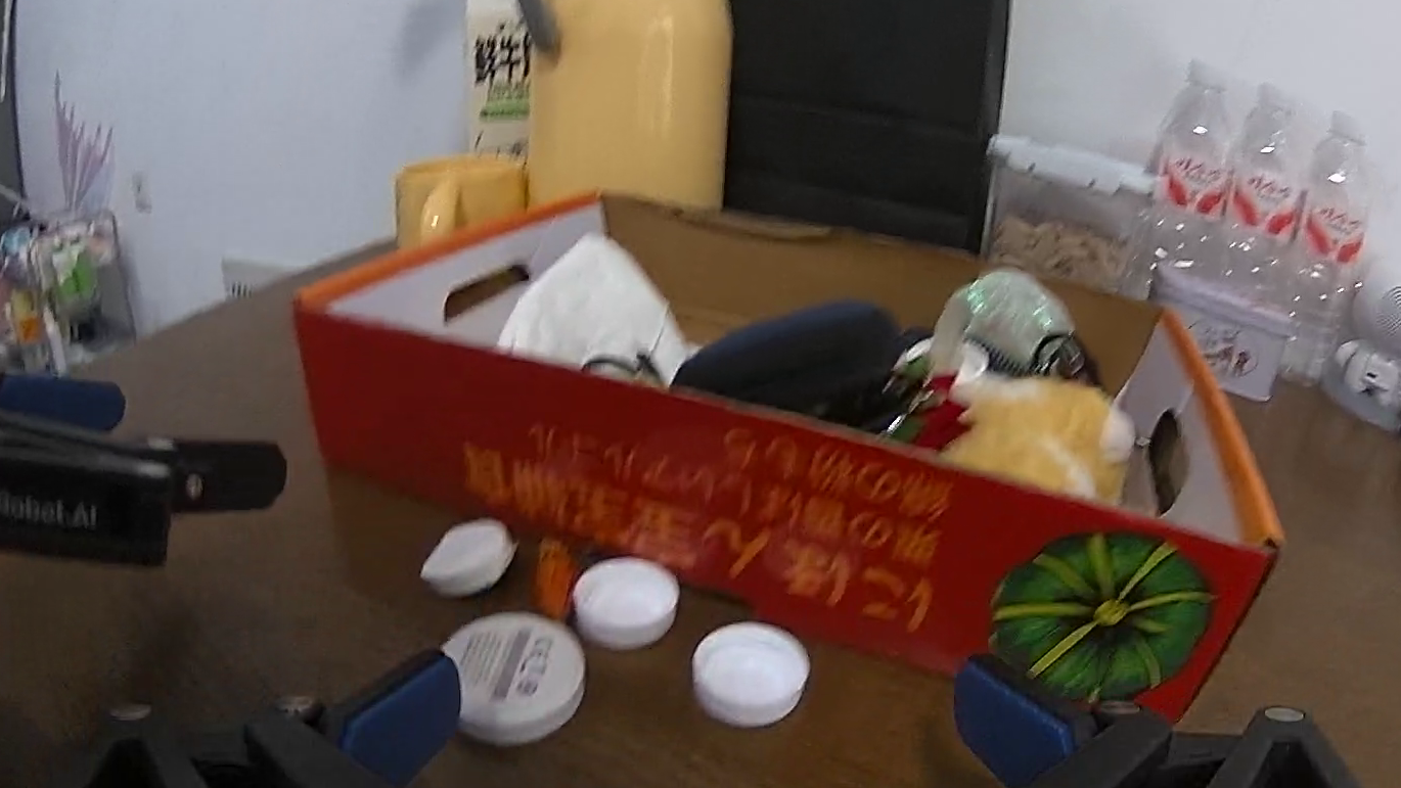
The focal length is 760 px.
How wide do my fingers need to spread to hold the white cap at (751, 670)? Use centimetres. A rough figure will do. Reply in plain English.
Answer:
From the image, the width of the white cap at (751, 670) is estimated at 3 cm.
Measure the white cap at (751, 670) to the yellow plush at (1057, 435), straight line. Use centimetres. A rough figure will do. Reply in plain English.
Answer:
As the crow flies, the white cap at (751, 670) to the yellow plush at (1057, 435) is 12 cm.
Which one is closer up, the red cardboard box at (859, 542) or the yellow plush at (1057, 435)? Reply in plain English.
Answer:
In the comparison between the red cardboard box at (859, 542) and the yellow plush at (1057, 435), the closer to the camera is the red cardboard box.
